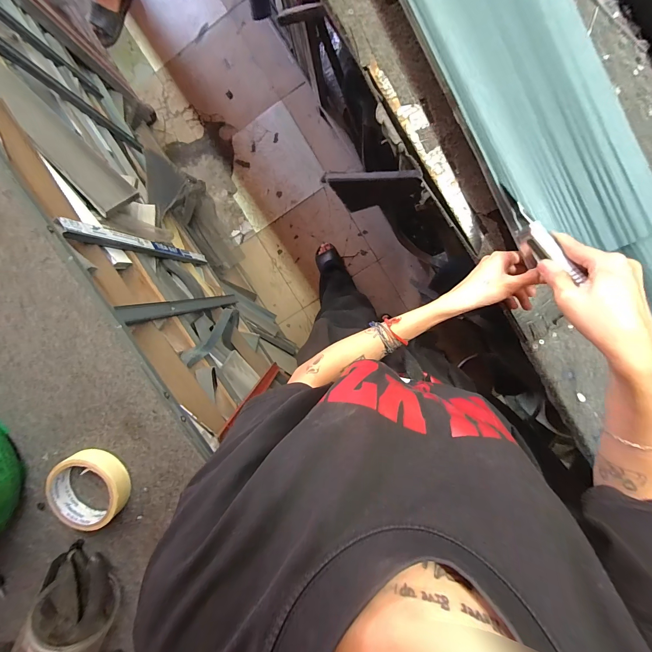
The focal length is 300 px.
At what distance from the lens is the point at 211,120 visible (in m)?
1.265

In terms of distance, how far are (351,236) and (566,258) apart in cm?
104.6

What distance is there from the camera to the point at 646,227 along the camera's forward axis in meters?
0.341

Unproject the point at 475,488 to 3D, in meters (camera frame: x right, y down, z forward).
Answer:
(0.110, 0.120, 0.218)

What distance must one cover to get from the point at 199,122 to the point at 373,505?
1.574 meters

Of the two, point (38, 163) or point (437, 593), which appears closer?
point (437, 593)

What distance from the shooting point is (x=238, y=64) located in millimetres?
1217

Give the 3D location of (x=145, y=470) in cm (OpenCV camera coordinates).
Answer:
(-23.1, 18.4, 37.8)

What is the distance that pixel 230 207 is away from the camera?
1.304m

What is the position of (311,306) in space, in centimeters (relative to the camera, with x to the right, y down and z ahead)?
(-6.8, -8.8, 135.2)

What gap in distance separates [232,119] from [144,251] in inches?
37.87

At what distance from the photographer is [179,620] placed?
0.158 m

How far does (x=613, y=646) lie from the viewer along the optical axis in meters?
0.165

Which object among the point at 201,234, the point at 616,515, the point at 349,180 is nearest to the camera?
the point at 616,515

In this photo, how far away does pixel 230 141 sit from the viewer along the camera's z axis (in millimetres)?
1270

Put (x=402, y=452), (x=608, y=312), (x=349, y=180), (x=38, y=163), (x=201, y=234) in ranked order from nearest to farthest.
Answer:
1. (x=402, y=452)
2. (x=608, y=312)
3. (x=38, y=163)
4. (x=349, y=180)
5. (x=201, y=234)

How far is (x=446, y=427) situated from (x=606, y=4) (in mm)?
541

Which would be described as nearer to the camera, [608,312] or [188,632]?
[188,632]

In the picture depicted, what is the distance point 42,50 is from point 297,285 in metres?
0.958

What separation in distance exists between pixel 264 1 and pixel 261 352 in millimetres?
1036

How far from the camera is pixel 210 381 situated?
1.905 ft

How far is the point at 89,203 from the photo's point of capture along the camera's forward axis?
1.781 ft

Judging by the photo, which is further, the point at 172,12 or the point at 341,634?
the point at 172,12
